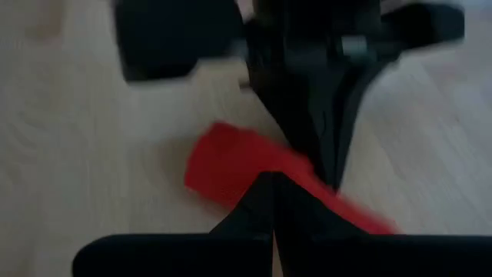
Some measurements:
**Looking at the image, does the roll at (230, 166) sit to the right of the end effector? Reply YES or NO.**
NO.

